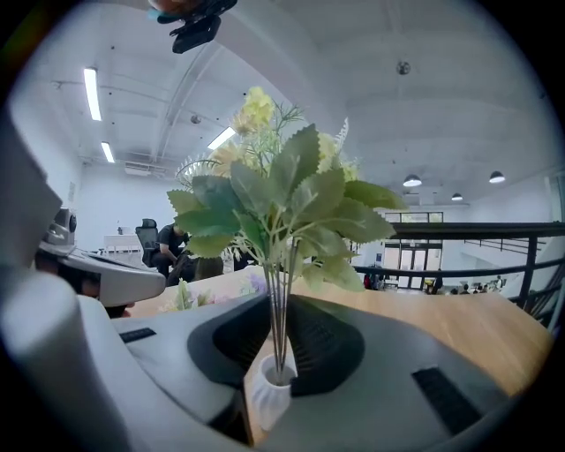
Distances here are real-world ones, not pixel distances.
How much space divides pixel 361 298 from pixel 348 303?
71 mm

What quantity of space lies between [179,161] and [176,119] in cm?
270.1

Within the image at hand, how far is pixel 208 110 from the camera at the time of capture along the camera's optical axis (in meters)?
2.279

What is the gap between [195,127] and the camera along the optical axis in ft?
9.064

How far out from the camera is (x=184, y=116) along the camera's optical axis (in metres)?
2.259

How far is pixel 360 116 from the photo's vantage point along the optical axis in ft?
7.883

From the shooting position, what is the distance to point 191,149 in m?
3.739

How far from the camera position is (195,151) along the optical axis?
12.801 feet

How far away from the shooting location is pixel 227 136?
229.4cm

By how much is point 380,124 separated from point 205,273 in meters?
4.529

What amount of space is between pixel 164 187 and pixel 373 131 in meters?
7.488

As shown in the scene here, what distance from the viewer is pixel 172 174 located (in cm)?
424.5

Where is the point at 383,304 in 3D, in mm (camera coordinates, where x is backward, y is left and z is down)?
(-361, -355, 276)

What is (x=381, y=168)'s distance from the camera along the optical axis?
4183 mm

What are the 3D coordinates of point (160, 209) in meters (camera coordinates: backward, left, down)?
(-4.225, 4.871, -0.628)

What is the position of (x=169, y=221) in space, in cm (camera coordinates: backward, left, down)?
(-453.2, 459.9, -17.3)
